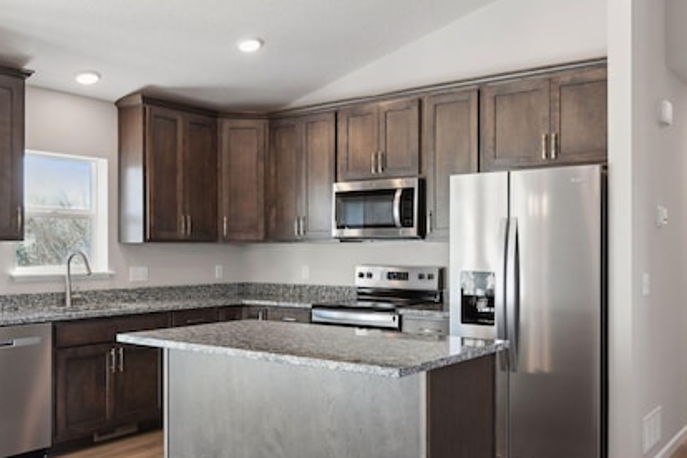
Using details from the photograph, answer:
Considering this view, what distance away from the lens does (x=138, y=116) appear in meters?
5.21

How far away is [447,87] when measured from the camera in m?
4.89

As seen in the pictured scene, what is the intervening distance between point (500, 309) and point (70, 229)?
3042 mm

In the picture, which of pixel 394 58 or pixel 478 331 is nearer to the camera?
pixel 478 331

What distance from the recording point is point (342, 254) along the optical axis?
5782 millimetres

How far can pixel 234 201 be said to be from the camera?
5723 millimetres

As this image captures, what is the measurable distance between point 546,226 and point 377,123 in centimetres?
180

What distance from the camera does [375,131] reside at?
526 centimetres

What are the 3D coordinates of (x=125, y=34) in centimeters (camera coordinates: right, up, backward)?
(-131, 117, -432)

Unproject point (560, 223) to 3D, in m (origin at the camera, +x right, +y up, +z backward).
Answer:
(1.15, 0.03, -3.80)

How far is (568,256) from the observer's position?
3.78m

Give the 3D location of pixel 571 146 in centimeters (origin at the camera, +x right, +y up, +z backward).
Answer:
(139, 50, -437)

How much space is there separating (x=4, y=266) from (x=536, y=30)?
3.83 metres

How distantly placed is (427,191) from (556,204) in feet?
4.35

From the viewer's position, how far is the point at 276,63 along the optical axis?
5121 millimetres

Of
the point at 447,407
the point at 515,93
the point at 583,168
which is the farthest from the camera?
the point at 515,93

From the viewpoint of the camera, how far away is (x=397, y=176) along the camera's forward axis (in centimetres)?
514

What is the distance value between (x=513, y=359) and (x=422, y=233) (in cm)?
133

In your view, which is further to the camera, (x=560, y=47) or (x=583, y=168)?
(x=560, y=47)

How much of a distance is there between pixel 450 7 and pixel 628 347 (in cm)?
258

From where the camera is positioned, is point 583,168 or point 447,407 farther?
point 583,168

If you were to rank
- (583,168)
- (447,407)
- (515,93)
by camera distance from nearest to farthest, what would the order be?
(447,407), (583,168), (515,93)

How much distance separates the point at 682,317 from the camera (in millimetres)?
4580
